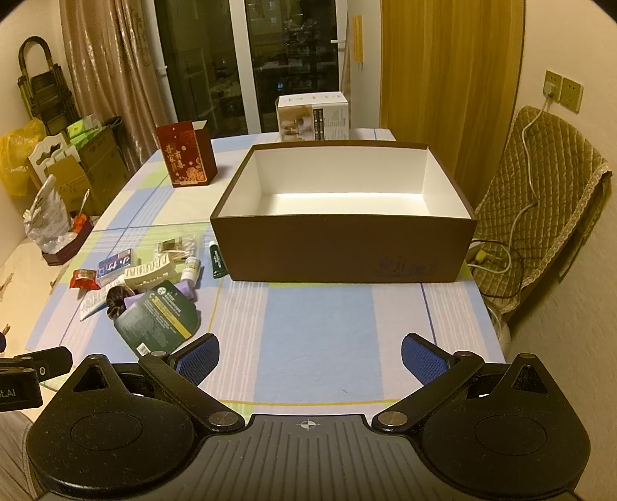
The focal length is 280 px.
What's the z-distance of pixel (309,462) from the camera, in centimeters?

4.5 centimeters

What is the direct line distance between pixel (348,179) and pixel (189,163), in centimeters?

36.9 centimeters

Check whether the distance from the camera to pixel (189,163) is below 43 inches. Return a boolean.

true

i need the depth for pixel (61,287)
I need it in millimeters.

444 millimeters

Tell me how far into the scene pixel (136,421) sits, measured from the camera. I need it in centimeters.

4.9 centimeters

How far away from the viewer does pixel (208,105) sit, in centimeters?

176.8 centimeters

